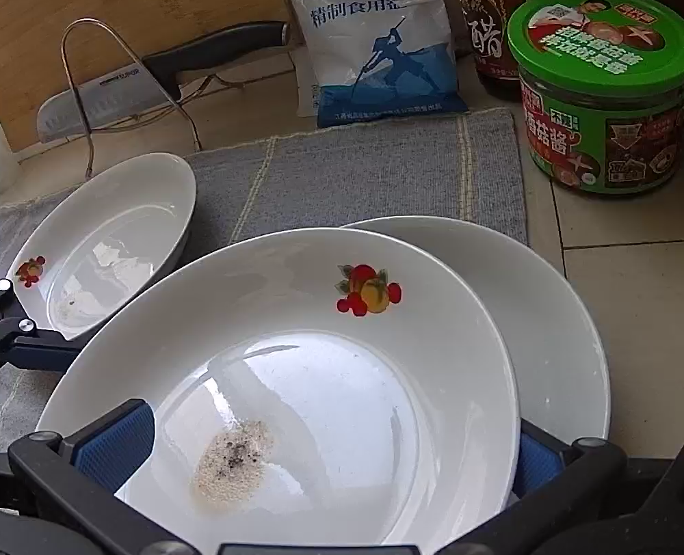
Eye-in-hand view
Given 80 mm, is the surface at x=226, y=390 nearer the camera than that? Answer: No
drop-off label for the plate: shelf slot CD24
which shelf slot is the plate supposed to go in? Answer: the plate should go in shelf slot CD24.
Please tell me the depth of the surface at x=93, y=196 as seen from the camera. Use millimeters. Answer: 383
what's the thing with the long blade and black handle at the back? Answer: it's a kitchen knife.
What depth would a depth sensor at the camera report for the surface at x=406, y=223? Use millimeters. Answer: 225
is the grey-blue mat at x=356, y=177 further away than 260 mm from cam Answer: Yes
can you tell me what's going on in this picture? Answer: a gripper is reaching around a white plate with a fruit design and a dirty spot on it, with more dishes, a knife, a blue and white packet and some jars on the counter behind.
